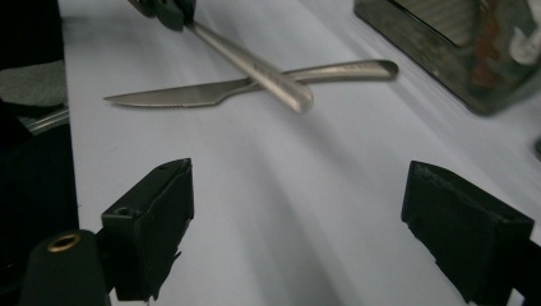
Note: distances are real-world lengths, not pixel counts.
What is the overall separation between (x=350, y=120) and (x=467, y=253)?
0.429 feet

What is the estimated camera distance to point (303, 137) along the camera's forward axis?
18.9cm

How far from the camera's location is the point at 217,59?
243 mm

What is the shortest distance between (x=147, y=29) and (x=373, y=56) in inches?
8.72

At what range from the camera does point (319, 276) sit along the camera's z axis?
0.143 metres

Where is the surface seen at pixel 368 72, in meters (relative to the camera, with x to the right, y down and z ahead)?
(0.072, -0.060, 0.204)

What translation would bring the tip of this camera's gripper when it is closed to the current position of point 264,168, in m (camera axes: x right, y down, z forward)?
(-0.012, 0.004, 0.067)

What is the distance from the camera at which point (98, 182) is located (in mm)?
191

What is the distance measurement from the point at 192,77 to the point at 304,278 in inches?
7.07

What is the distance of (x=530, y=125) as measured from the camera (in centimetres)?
17.1

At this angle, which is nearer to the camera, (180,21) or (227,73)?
(180,21)

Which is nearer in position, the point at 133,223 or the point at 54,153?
the point at 133,223

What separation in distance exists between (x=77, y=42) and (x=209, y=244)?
267 millimetres

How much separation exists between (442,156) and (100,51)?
12.19 inches

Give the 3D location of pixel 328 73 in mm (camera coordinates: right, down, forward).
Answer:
(44, -60, 210)

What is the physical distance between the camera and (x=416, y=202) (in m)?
0.088

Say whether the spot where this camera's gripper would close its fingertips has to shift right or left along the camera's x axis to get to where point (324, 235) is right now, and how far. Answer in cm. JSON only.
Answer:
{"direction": "right", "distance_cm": 2.1}

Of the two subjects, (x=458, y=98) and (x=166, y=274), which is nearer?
(x=166, y=274)

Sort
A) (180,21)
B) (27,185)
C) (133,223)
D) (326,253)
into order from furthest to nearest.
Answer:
(27,185) → (180,21) → (326,253) → (133,223)

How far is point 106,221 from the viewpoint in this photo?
0.203 feet

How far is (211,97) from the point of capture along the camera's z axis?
214 millimetres

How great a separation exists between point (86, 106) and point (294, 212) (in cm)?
19.8

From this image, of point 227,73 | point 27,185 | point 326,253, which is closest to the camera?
point 326,253

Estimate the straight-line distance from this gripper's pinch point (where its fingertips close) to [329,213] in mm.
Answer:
60

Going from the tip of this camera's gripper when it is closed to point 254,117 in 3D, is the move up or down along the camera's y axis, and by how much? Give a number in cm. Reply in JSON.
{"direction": "up", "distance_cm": 3.2}

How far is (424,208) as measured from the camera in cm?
8.5

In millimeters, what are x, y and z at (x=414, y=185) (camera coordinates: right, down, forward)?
(47, 11, 89)
